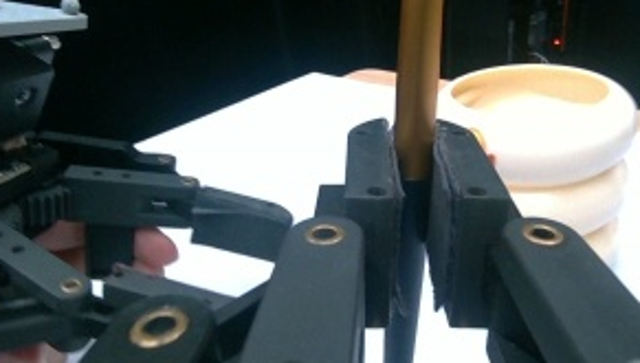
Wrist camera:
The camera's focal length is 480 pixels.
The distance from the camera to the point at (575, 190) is twenty-one centimetres.
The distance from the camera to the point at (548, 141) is nineteen centimetres.
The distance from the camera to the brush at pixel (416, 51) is nine centimetres.
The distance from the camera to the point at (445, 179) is eight centimetres.
